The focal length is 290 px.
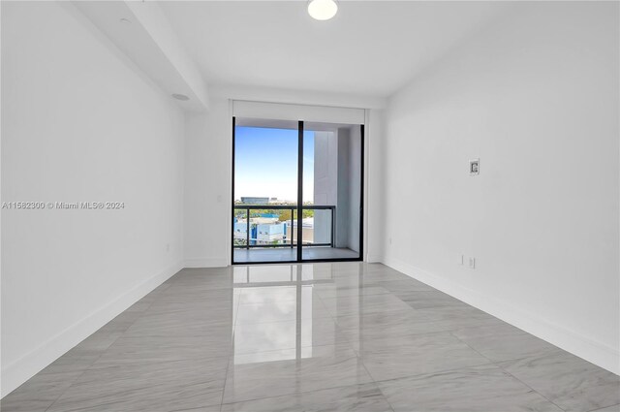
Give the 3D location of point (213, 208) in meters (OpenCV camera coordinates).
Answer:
(-1.48, 0.04, 4.51)

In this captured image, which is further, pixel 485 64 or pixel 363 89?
pixel 363 89

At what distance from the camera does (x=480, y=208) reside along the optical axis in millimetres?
2840

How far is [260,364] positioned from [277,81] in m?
3.60

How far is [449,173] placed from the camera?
3.30m

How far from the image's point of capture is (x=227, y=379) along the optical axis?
65.5 inches

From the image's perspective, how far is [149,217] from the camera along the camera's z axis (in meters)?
3.27

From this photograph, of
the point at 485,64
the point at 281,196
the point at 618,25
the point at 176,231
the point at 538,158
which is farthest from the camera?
the point at 281,196

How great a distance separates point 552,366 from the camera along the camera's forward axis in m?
1.82

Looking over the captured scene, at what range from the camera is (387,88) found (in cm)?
438

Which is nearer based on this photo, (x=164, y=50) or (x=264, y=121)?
(x=164, y=50)

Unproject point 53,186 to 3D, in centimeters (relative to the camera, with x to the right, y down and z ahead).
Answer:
(-159, -12, 182)

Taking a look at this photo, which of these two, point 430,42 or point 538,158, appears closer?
point 538,158

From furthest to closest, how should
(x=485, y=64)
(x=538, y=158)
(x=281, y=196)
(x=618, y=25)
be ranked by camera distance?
(x=281, y=196), (x=485, y=64), (x=538, y=158), (x=618, y=25)

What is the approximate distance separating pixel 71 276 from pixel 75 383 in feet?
2.28

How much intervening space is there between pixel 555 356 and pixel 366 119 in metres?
3.95

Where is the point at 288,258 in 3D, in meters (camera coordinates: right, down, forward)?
(-0.39, 0.94, 5.31)

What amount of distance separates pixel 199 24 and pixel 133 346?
2.80 metres

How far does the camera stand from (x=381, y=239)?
5020mm

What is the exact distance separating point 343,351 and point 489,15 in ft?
10.0

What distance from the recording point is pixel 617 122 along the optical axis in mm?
1762

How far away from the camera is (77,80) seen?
2041 mm

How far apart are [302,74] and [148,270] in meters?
3.05
